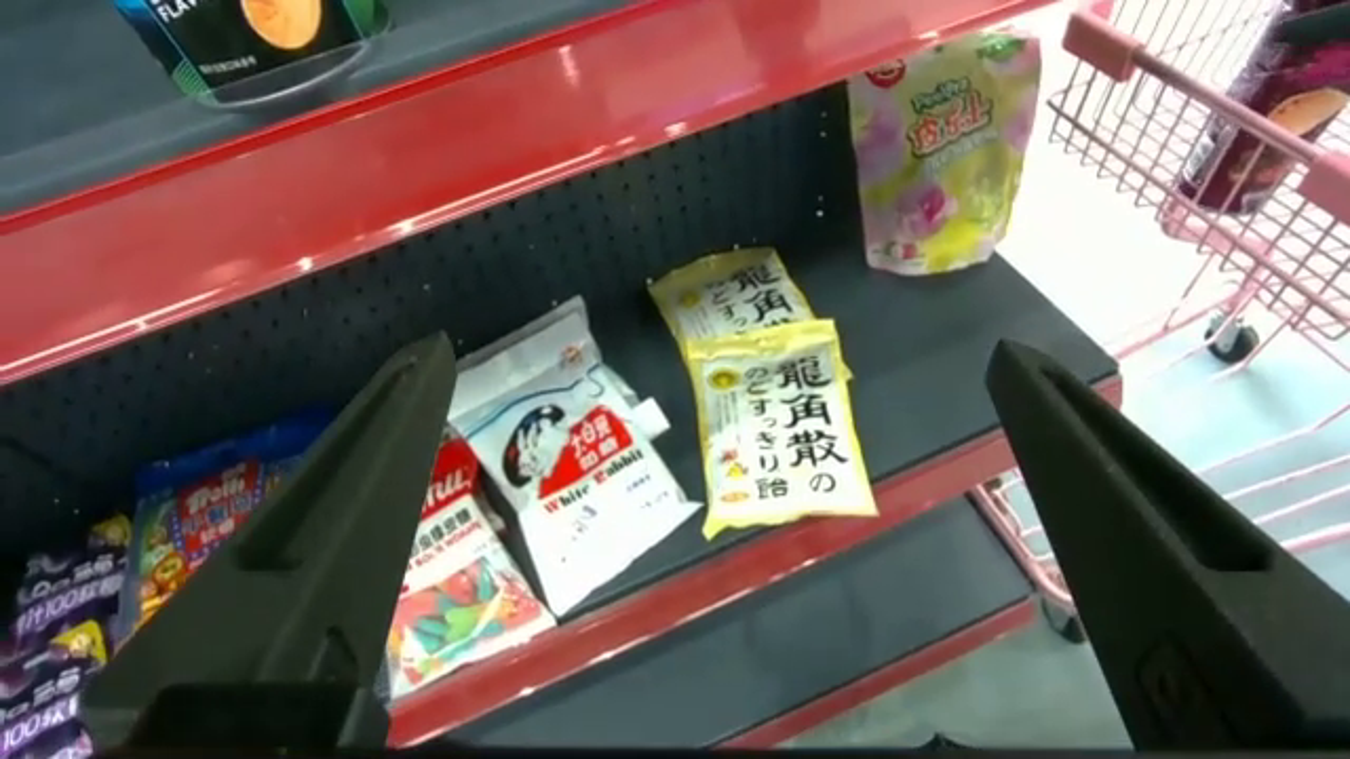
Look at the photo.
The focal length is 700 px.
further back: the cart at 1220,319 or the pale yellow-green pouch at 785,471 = cart
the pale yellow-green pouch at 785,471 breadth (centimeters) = 12.3
